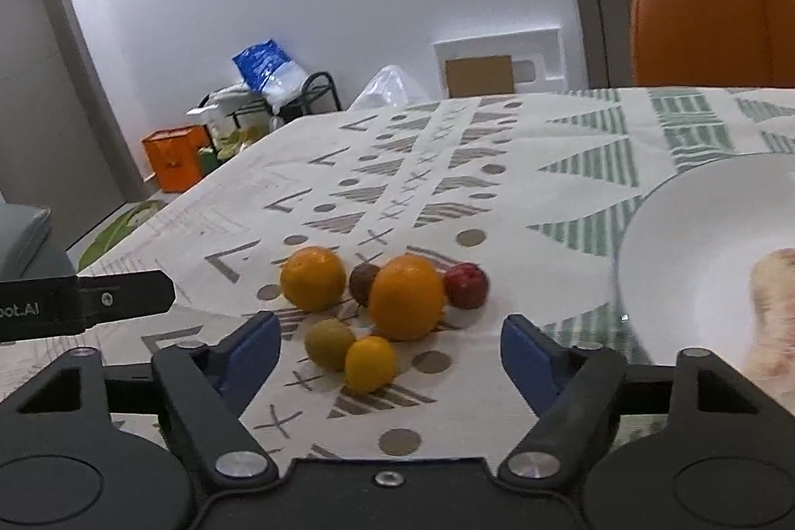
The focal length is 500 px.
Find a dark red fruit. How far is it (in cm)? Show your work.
Position in the image: (465, 283)
Edges: (466, 262), (466, 309)
Size in the image = 309 - 262 = 47 px
True size: about 2.4 cm
Depth = focal length * true size / size in the image = 500 * 2.4 / 47 = 25.5 cm
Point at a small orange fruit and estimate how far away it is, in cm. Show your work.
Position in the image: (313, 274)
Edges: (280, 279), (345, 279)
Size in the image = 345 - 280 = 65 px
True size: about 3.9 cm
Depth = focal length * true size / size in the image = 500 * 3.9 / 65 = 30.0 cm
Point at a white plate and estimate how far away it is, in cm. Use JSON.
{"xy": [692, 244], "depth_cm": 22.7}
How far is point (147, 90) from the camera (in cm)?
253.0
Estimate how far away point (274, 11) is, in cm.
197.9
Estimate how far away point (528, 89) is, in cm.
169.2
